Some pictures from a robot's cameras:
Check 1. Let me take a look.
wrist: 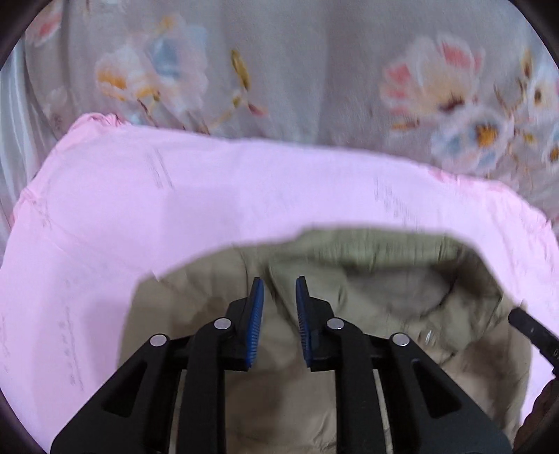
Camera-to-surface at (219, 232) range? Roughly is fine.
approximately 235 millimetres
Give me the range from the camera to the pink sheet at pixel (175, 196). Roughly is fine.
approximately 247 millimetres
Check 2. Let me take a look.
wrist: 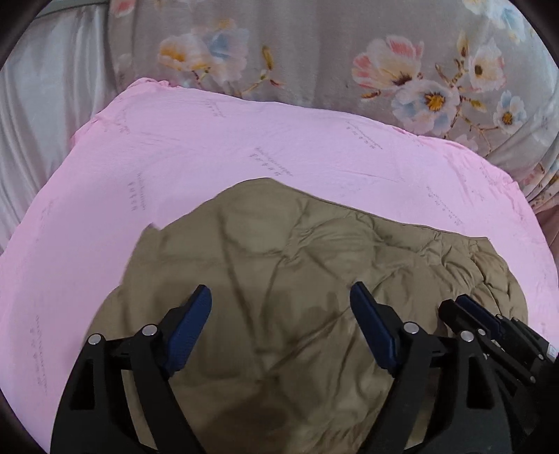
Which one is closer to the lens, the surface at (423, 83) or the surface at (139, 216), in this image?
the surface at (139, 216)
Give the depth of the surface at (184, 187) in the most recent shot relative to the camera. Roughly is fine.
approximately 275 millimetres
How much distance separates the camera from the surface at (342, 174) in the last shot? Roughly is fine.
approximately 343 millimetres
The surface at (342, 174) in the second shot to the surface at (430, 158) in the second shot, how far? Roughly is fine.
approximately 296 millimetres
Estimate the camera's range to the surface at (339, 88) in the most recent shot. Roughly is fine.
approximately 448 millimetres
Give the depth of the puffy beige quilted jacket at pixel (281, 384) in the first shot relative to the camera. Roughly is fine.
approximately 114 millimetres
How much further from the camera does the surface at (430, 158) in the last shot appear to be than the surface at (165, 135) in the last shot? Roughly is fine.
approximately 90 millimetres
